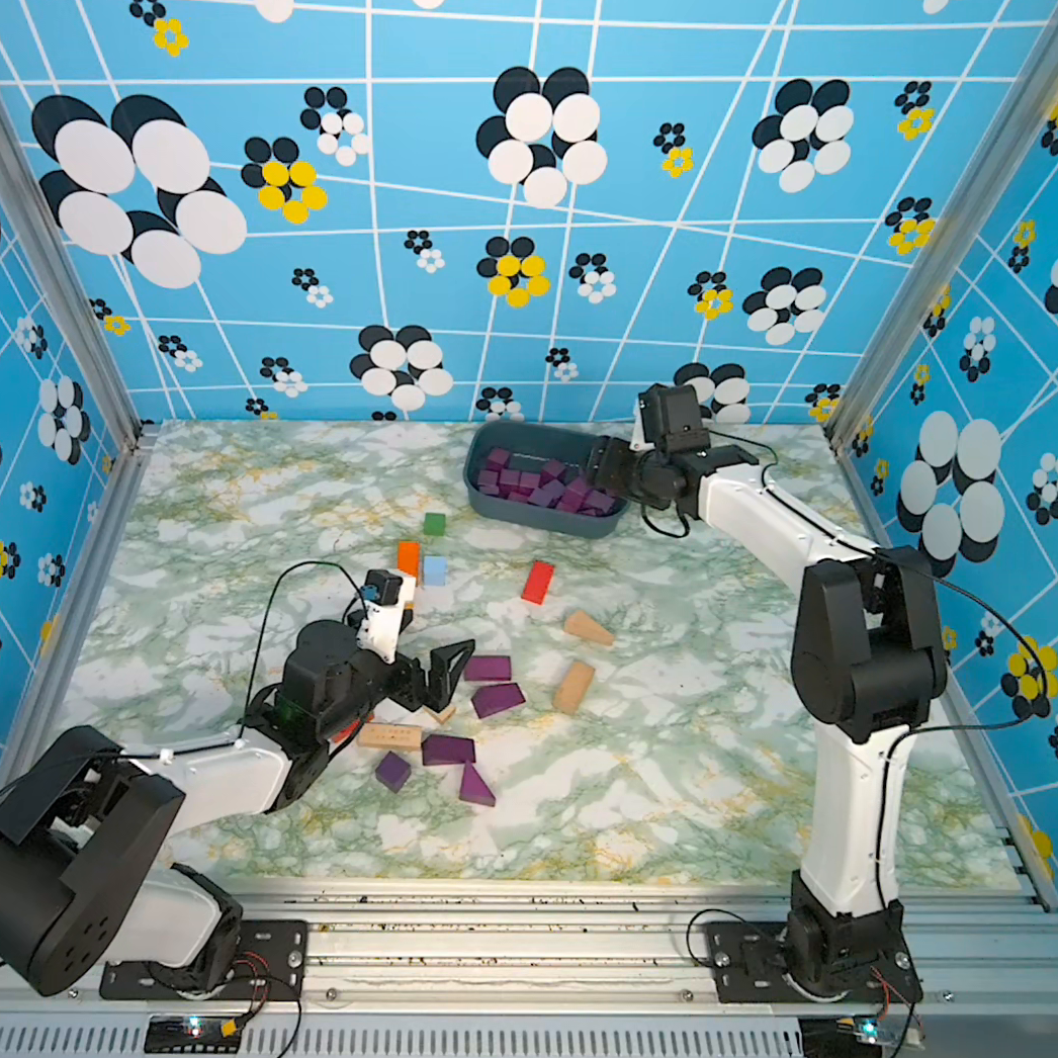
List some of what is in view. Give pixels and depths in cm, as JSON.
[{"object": "purple cube", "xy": [393, 772], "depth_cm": 86.3}, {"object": "purple triangle block", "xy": [474, 788], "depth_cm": 84.5}, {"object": "red brick", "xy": [539, 574], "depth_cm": 105.8}]
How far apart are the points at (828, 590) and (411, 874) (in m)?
0.533
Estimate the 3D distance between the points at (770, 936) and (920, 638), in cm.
39.5
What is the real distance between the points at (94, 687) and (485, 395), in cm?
71.6
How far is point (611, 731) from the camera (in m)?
0.909
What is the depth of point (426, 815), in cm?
84.9
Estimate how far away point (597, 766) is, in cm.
88.4
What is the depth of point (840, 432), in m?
1.237
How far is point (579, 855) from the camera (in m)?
0.821
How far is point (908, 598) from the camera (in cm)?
55.9
